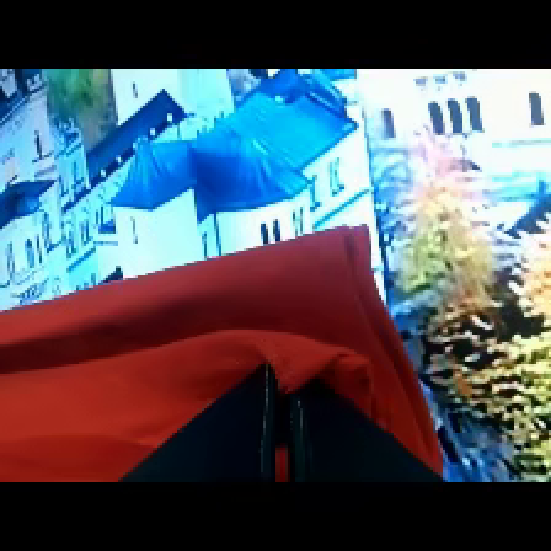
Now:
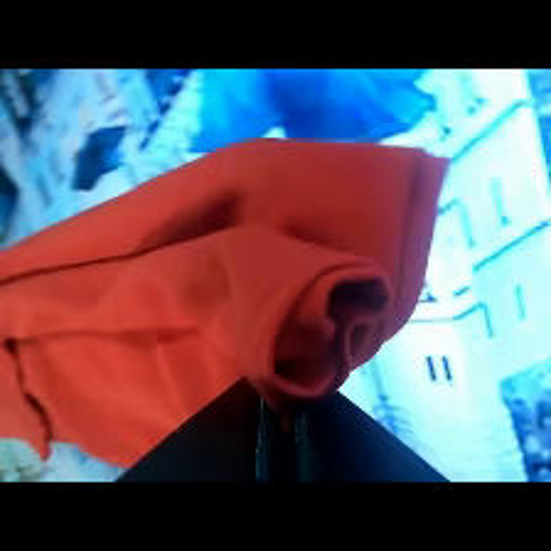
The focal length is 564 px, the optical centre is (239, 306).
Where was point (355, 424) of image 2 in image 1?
on the gripper
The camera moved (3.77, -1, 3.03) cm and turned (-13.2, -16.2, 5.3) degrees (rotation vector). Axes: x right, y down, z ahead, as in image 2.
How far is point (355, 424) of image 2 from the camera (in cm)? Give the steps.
In image 1: it moves with the camera, so can't triangulate
Estimated depth ≈ 12.5 cm
